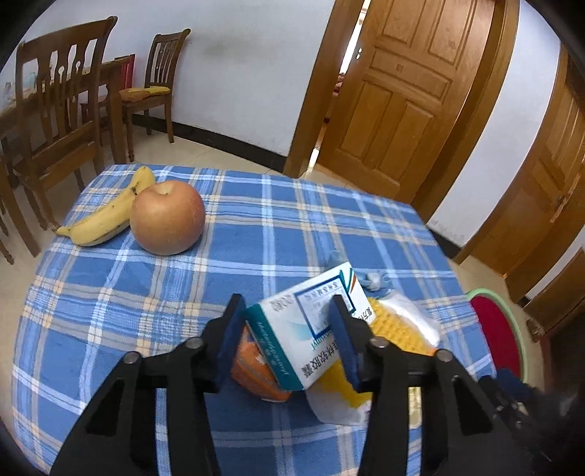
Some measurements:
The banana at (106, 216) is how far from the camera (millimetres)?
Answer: I'd estimate 167 millimetres.
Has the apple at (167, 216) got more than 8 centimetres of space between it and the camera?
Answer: Yes.
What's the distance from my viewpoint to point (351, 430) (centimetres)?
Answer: It's roughly 12.3 centimetres from the lens.
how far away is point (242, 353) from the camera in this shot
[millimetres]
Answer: That's 103 millimetres.
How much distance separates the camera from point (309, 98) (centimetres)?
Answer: Around 107.0 centimetres.
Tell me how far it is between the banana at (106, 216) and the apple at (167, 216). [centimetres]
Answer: Close to 8.3 centimetres.
